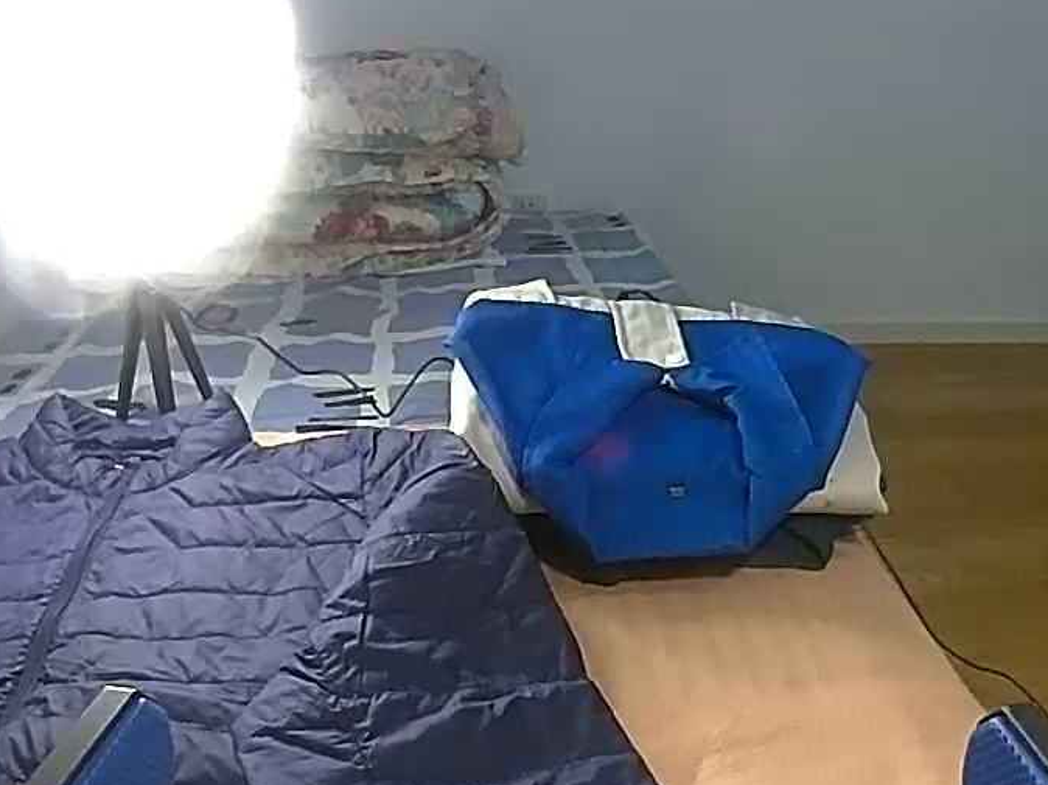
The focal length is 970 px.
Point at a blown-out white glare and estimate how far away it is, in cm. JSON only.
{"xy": [128, 101], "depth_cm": 81.9}
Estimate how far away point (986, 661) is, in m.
1.05
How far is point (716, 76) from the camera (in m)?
1.84
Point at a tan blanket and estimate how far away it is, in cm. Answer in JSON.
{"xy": [804, 739], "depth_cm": 49.6}
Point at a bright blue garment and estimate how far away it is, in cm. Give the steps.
Location: (664, 428)
Edge pixels: (483, 414), (831, 465)
Span in the image = √((831 − 483)² + (465 − 414)²) = 352 px
Actual span ≈ 24.7 cm
Depth = focal length × actual span / span in the image = 970 × 24.7 / 352 = 68.1 cm
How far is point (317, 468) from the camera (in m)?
0.75
